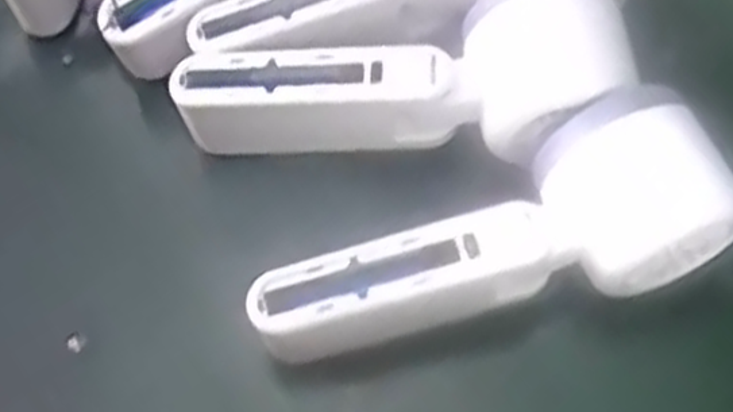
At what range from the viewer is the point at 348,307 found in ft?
1.08

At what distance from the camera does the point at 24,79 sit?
415 millimetres

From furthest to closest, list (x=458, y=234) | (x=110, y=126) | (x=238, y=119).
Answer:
(x=110, y=126), (x=238, y=119), (x=458, y=234)

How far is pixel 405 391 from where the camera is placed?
354mm

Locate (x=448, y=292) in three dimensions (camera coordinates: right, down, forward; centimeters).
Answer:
(2.7, 2.9, 33.7)

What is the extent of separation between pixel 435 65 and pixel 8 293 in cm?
22.2

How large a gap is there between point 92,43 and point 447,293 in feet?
0.60

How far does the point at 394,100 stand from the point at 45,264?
0.615ft

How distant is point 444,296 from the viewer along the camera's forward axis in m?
0.34

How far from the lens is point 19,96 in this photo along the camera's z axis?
416 millimetres

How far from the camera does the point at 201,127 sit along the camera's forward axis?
1.255 feet

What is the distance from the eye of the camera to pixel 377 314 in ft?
1.09

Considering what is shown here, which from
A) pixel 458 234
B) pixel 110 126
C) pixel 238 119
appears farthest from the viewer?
pixel 110 126

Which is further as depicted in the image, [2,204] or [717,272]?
[2,204]

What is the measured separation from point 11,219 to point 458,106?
202 mm

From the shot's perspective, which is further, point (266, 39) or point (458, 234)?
point (266, 39)

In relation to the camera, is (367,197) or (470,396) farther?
(367,197)

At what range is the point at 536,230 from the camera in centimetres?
33.5

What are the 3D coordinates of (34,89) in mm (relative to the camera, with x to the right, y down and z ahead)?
(-137, -48, 417)

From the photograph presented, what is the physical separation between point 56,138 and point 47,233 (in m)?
0.05

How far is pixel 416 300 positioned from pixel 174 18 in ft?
0.46

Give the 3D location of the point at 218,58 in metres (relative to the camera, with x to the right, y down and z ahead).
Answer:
(-0.055, -0.054, 0.374)

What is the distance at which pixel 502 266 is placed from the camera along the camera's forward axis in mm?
335
